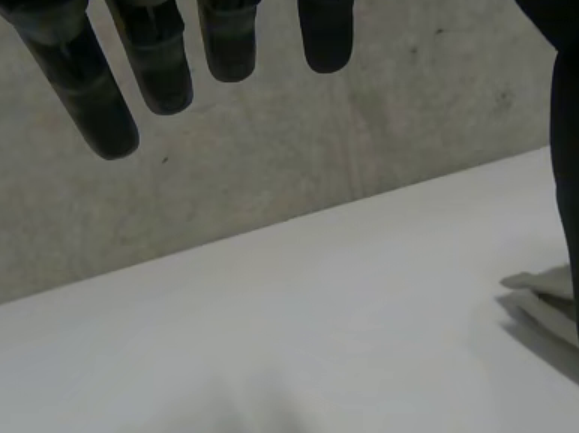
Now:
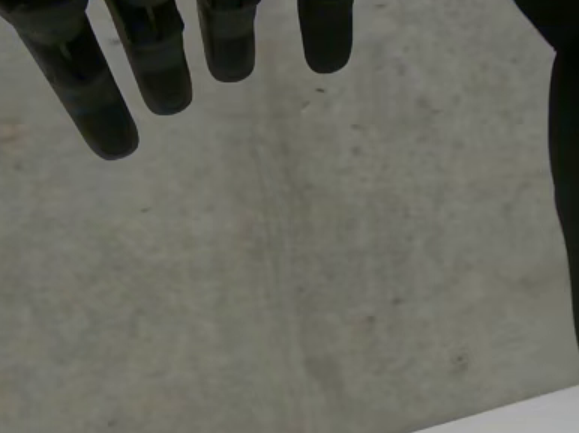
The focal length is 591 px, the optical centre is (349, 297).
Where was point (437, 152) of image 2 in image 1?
out of view
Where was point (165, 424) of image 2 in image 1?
[217, 162]
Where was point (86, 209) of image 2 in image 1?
out of view
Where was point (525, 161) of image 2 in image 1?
out of view
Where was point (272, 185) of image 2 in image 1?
out of view
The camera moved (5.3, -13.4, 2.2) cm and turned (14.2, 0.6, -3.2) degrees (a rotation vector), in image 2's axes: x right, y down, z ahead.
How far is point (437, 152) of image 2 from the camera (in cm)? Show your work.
Same point in image 1: out of view, so can't triangulate
Depth by eye ≈ 72.3 cm
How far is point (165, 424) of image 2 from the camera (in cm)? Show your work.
Same point in image 1: (217, 162)
Lens distortion: small
Without the rotation = (217, 162) rotated by (-14.2, -0.6, 3.2) degrees = (218, 303)
Disparity in y = 303 - 424 = -121 px
Pixels from centre = 303 - 297 = 6 px
Depth = (focal length · move down - pixels from centre · move ahead) / disparity = (591 · (-13.4) - 6 · 2.2) / (-121) = (-7919.4 - 13.2) / (-121) = -7932.6 / (-121) = 65.6 cm
